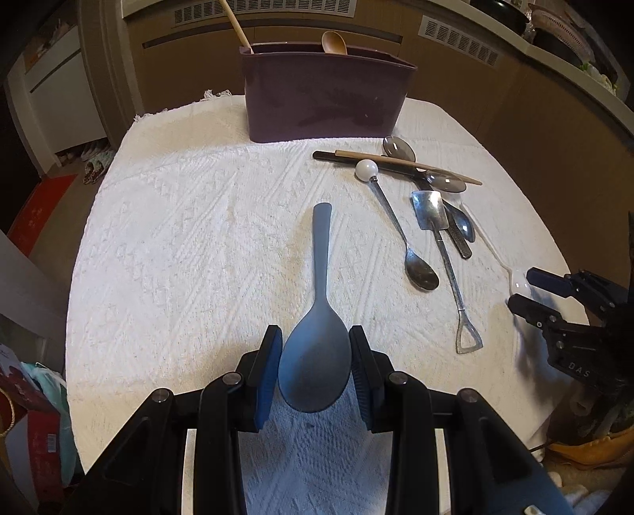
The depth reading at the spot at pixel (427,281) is 17 centimeters.
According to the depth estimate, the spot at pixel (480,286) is 18 centimeters from the camera.
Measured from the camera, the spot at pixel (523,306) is 15 centimeters away.
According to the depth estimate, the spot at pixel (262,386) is 8 centimeters from the camera.
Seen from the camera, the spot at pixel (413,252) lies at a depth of 19 centimeters.
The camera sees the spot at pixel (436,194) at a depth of 21 centimeters.
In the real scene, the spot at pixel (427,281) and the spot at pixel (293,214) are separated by 12 centimeters, point to point.
